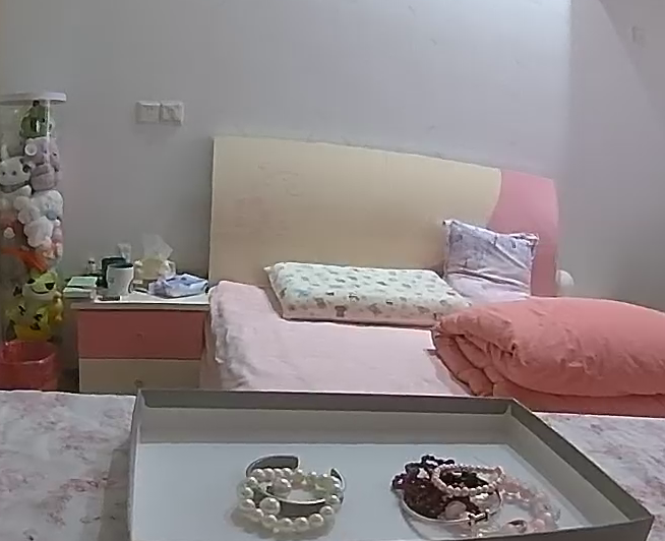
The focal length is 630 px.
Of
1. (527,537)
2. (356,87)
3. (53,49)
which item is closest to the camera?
(527,537)

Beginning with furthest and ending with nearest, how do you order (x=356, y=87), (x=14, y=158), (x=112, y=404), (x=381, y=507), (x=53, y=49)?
(x=356, y=87)
(x=53, y=49)
(x=14, y=158)
(x=112, y=404)
(x=381, y=507)

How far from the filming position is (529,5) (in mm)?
2575

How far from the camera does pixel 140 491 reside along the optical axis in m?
0.367

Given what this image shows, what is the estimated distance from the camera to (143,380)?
2063 mm

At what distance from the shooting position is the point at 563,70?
104.81 inches

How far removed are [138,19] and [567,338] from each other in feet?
6.108

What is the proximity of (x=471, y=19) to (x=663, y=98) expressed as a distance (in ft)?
3.732

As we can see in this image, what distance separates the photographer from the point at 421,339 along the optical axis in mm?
1957

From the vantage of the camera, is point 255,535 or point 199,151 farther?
point 199,151

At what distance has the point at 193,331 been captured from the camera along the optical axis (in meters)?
2.070

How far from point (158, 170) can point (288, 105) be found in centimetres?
56.2

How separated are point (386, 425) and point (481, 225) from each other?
85.96 inches

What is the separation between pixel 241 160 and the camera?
2332 millimetres

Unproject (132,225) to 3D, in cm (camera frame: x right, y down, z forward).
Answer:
(-75.3, -18.9, 231.6)

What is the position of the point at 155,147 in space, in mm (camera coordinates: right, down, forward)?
(-651, -484, 2295)

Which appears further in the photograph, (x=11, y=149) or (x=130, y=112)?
(x=130, y=112)

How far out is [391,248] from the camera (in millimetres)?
2504

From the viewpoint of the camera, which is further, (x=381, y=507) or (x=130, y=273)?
(x=130, y=273)

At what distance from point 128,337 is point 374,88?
137.0 centimetres

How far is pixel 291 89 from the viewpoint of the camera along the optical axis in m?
2.391

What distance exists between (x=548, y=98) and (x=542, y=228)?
59.8cm

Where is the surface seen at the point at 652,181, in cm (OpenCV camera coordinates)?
(162.5, -52.3, 286.6)
